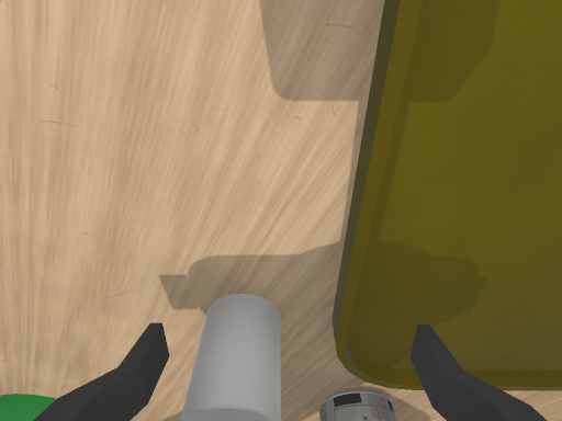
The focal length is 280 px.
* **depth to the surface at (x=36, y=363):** 18 cm
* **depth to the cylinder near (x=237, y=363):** 11 cm
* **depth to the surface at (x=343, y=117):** 9 cm
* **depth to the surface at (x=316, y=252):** 13 cm
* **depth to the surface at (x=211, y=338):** 13 cm
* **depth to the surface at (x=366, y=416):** 18 cm
